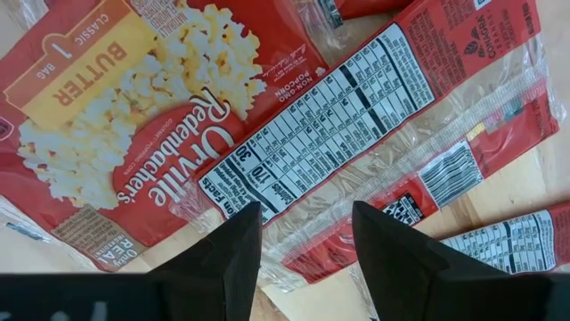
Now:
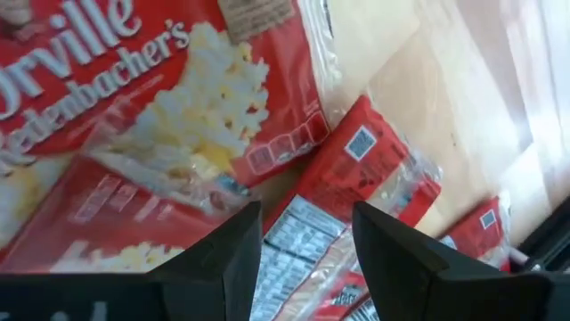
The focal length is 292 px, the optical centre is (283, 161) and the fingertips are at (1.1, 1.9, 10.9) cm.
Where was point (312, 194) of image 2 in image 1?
[408, 30]
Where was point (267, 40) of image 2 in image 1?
out of view
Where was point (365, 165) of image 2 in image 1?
[482, 19]
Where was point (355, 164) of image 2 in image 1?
[472, 12]
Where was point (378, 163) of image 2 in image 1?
[498, 25]
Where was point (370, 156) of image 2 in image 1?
[492, 9]
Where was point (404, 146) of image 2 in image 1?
[536, 14]
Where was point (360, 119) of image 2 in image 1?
out of view
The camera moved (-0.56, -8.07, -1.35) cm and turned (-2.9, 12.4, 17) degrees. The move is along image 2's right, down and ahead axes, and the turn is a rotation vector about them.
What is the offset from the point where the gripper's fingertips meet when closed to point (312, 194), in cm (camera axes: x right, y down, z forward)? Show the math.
Match in image 1: (408, 30)
Lens distortion: small
Without the rotation = (408, 30) rotated by (2.9, -12.4, -17) degrees = (298, -2)
Parallax in y = -2 - 194 = -196 px
Pixels from centre = -2 - 161 = -163 px
Depth = (focal length × move down - pixels from centre × move ahead) / parallax = (292 × (-8.07) - (-163) × (-1.35)) / (-196) = (-2356.44 - 220.05) / (-196) = -2576.49 / (-196) = 13.1 cm
Right of the camera = (x - centre x) × depth / focal length = (312 - 283) × 13.1 / 292 = 1.3 cm
Down from the camera = (y - centre y) × depth / focal length = (194 - 161) × 13.1 / 292 = 1.5 cm
From the fingertips = (right, down, depth) - fingertips = (1.3, 1.5, 13.1) - (1.1, 1.9, 10.9) = (0.2, -0.4, 2.2) cm
Between the fingers? no
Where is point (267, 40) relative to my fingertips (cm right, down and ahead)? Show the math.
Match in image 1: out of view, so can't triangulate
Estimated depth ≈ 10.8 cm
Right of the camera = (x - centre x) × depth / focal length = (267 - 283) × 10.8 / 292 = -0.6 cm
Down from the camera = (y - centre y) × depth / focal length = (40 - 161) × 10.8 / 292 = -4.5 cm
From the fingertips = (right, down, depth) - fingertips = (-0.6, -4.5, 10.8) - (1.1, 1.9, 10.9) = (-1.7, -6.4, -0.1) cm
Between the fingers? no
